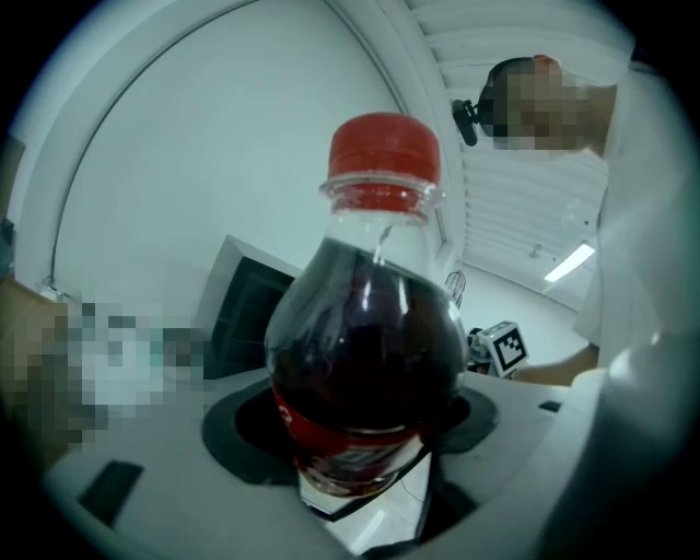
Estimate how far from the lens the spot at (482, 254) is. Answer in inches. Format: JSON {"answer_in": 113.3}
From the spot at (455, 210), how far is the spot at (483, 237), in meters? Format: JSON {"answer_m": 0.952}
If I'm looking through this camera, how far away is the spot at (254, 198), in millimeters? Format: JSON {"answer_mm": 636}
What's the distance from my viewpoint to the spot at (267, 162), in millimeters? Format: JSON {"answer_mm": 606}
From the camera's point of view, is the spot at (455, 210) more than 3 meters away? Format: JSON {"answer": false}
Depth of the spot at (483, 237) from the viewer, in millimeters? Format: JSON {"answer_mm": 2439}
